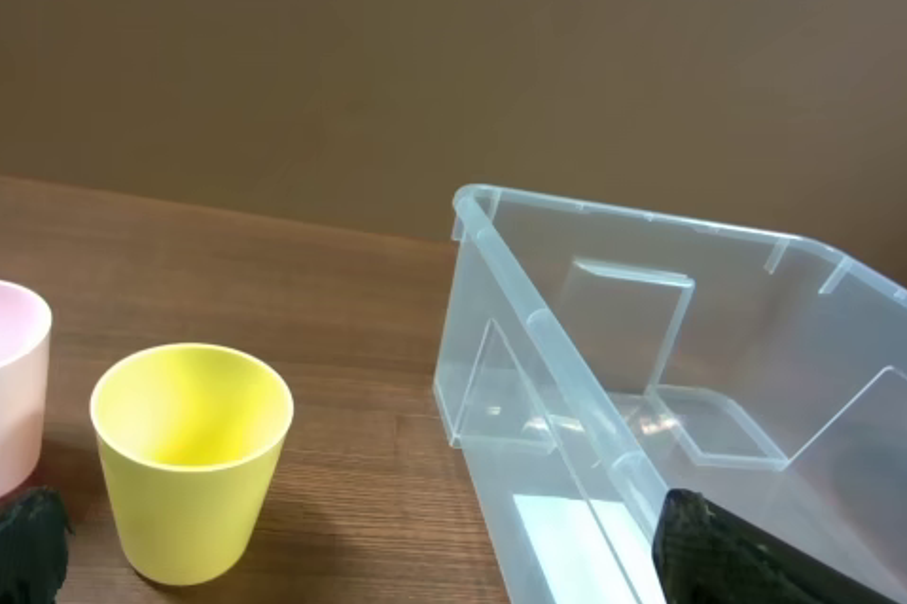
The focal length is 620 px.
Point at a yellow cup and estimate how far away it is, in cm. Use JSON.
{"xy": [188, 402], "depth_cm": 27.9}
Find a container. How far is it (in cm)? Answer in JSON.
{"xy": [680, 351], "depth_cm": 44.3}
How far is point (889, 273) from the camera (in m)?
0.684
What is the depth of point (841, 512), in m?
0.379
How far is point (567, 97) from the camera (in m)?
0.565
